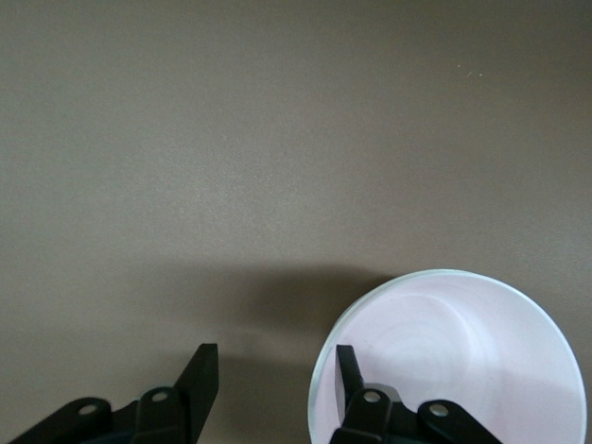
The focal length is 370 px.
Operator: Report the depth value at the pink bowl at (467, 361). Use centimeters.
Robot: About 19.5 cm from the camera.
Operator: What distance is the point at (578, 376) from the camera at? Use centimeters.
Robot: 15.8 cm.
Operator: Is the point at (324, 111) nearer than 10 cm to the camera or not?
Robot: no
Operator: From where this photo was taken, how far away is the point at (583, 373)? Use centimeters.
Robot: Maybe 20.9 cm.
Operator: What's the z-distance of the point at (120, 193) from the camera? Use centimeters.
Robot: 19.6 cm, roughly.
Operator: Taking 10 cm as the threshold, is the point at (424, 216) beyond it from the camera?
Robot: yes
